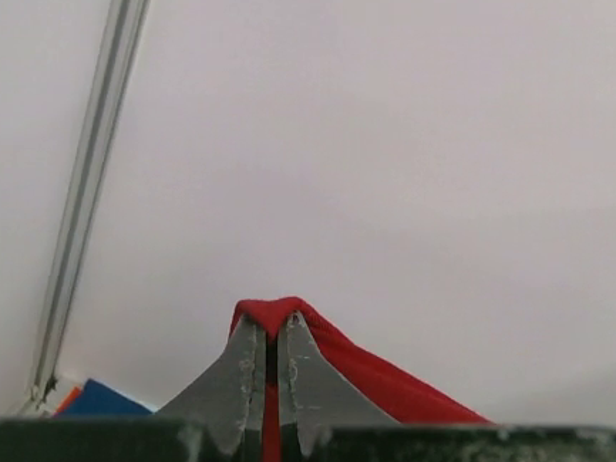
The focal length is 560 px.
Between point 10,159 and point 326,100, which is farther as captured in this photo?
point 326,100

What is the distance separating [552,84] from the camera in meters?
0.607

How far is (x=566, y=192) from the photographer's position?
654mm

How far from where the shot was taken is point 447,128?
2.087ft

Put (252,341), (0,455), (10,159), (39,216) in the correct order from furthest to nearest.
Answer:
(39,216), (10,159), (252,341), (0,455)

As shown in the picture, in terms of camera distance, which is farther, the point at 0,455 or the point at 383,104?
the point at 383,104

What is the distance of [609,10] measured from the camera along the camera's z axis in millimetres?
574

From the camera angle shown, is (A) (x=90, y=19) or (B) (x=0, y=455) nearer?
(B) (x=0, y=455)

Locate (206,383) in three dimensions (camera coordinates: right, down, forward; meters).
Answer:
(-0.017, 0.026, 0.092)

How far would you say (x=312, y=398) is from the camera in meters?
0.086

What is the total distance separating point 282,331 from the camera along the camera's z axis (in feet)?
0.404

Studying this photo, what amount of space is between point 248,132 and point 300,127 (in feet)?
0.207

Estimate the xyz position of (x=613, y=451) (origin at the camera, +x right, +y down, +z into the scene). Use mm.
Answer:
(18, 13, 34)

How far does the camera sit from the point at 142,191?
702 millimetres

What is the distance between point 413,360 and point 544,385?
182mm

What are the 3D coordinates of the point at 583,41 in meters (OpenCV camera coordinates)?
(0.281, -0.194, 0.588)

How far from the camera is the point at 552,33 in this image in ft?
1.927

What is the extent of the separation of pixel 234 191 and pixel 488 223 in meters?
0.312

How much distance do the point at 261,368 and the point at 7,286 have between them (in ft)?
1.990

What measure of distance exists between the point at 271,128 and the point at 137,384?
1.496 feet

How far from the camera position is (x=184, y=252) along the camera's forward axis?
2.403ft

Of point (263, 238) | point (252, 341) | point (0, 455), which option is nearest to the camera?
point (0, 455)

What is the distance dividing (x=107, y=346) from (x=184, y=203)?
0.272m
